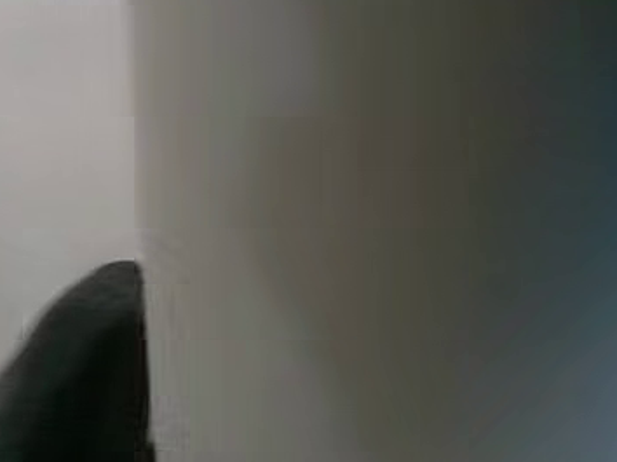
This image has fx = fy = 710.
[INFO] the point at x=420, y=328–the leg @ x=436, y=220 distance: 0.4in
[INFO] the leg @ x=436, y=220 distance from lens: 2.9in
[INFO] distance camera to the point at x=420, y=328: 2.9in
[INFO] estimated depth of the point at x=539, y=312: 2.9in
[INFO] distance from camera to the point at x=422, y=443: 2.9in
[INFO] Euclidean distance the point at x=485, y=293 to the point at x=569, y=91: 0.8in
